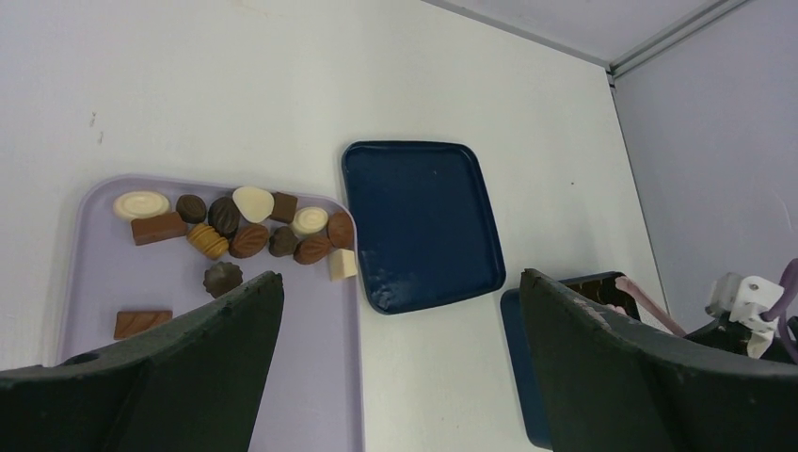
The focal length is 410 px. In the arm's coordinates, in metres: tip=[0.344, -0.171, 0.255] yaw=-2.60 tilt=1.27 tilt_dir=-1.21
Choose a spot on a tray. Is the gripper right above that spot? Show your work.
Tray: pixel (430, 258)
Where the gripper would land: (262, 330)
Gap right in the image: about 0.171 m
Gap up in the image: about 0.084 m
Image right, in the arm's axes = (cos(yaw), sin(yaw)) = (cos(-2.60), sin(-2.60)) = (-0.857, -0.516)
Image up, in the arm's axes = (-sin(yaw), cos(yaw)) = (0.516, -0.857)
Move = gap right * image right + gap up * image up = 0.171 * (-0.857, -0.516) + 0.084 * (0.516, -0.857) = (-0.103, -0.160) m
Target = tip + move = (0.344, -0.171) + (-0.103, -0.160) = (0.241, -0.331) m
Distance to move = sqrt((-0.103)^2 + (-0.160)^2) = 0.190 m
Lined up (within 0.02 m)? 0.190 >= 0.02, so no
